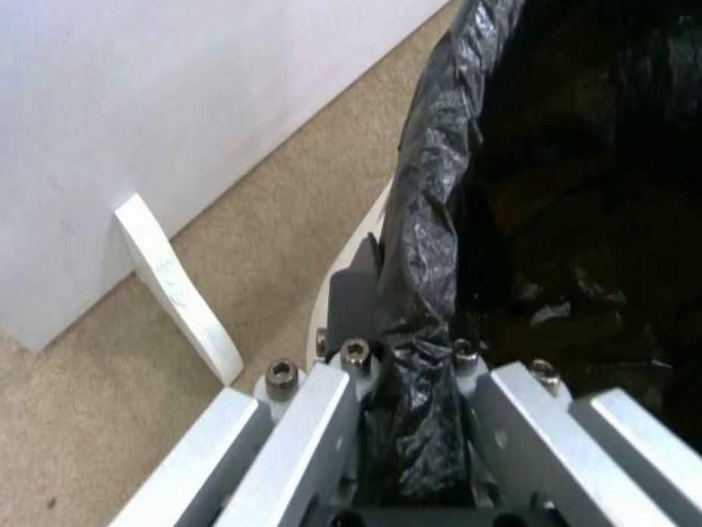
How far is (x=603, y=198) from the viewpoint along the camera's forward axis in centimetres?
20.5

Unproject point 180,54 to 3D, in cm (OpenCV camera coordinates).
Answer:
(-12.7, -11.7, 27.3)

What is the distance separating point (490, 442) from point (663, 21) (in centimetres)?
17.9

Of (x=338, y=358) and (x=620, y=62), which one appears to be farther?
(x=620, y=62)

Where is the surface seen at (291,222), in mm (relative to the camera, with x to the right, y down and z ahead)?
(-74, -38, 461)

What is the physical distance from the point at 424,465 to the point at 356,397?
18 mm

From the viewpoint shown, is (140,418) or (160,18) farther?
(140,418)

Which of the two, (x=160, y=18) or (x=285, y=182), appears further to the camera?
(x=285, y=182)

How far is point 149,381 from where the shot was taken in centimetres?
36.3

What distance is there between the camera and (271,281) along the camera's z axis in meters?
0.43

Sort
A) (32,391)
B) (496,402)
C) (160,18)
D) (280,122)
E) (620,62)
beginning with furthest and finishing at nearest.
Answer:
1. (280,122)
2. (32,391)
3. (160,18)
4. (620,62)
5. (496,402)

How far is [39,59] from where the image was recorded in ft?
0.66

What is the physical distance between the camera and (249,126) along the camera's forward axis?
395mm

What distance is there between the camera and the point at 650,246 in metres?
0.20

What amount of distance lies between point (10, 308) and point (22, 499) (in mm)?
127

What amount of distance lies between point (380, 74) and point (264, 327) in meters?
0.36

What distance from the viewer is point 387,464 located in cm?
7.8

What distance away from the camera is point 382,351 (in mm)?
87

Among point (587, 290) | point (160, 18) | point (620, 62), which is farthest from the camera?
point (160, 18)

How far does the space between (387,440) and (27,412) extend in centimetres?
39.5

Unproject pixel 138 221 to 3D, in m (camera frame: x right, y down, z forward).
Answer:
(-0.183, -0.027, 0.316)

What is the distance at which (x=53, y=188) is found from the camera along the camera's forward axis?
0.826 feet
